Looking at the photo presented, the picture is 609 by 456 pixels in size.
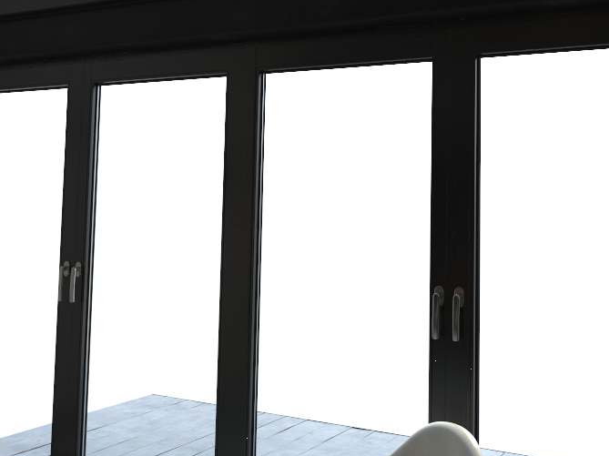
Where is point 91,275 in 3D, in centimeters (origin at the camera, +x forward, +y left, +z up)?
(417, 110, -24)

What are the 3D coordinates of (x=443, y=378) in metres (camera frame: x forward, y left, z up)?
(3.24, -0.55, -0.58)

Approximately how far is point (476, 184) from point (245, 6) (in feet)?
4.40

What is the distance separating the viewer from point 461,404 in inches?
126

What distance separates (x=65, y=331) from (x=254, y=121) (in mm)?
1525

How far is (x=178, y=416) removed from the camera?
6.41 metres

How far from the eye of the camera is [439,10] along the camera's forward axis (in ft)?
10.2

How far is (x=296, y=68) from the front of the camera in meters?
3.57

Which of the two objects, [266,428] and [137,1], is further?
[266,428]

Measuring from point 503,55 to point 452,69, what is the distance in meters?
0.21

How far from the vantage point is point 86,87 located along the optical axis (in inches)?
163

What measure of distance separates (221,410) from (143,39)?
1.81 meters

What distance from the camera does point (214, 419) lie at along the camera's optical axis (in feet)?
20.8

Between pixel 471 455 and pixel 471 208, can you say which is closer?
pixel 471 455

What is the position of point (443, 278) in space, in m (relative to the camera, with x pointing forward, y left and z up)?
(3.24, -0.55, -0.20)

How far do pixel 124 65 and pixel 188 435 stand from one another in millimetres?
2956

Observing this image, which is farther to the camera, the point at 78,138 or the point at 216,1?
the point at 78,138

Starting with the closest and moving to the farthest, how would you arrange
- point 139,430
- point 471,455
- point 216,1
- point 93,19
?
point 471,455 < point 216,1 < point 93,19 < point 139,430

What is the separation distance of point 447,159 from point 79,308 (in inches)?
81.3

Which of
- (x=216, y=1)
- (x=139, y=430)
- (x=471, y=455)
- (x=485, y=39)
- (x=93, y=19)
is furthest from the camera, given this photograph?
(x=139, y=430)

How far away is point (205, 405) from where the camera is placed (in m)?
6.78

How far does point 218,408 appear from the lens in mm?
3745

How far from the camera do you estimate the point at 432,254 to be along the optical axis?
3259 millimetres
